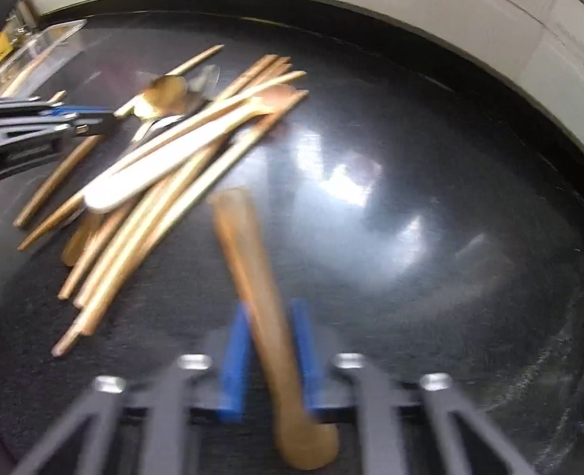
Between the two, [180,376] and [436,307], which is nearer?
[180,376]

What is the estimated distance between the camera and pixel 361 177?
0.549ft

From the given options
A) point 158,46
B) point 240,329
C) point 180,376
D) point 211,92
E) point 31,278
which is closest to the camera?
point 180,376

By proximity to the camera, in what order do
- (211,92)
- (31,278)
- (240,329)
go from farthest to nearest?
(211,92), (31,278), (240,329)

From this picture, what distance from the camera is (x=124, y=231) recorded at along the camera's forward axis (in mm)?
138

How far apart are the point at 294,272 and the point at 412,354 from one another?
0.076 meters

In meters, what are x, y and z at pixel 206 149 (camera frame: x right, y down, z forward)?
(-0.051, -0.053, 0.160)

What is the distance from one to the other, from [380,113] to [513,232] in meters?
0.134

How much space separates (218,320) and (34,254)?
5.86 inches

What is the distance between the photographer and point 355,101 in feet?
0.645

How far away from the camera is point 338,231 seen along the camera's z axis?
152mm

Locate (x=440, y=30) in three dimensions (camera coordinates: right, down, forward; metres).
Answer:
(0.142, -0.191, 0.182)

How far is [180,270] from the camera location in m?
0.140

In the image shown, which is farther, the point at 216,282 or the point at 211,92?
the point at 211,92

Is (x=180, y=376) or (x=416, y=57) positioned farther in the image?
(x=416, y=57)

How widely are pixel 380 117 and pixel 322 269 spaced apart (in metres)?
0.127

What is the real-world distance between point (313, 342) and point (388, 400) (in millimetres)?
37

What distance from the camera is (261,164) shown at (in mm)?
168

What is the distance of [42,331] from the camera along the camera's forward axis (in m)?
0.118

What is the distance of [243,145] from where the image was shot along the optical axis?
16.8 cm

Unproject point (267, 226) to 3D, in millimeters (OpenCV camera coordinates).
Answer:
(-13, -6, 152)

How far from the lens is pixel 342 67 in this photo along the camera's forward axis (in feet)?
0.710

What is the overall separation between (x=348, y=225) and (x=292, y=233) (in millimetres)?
31
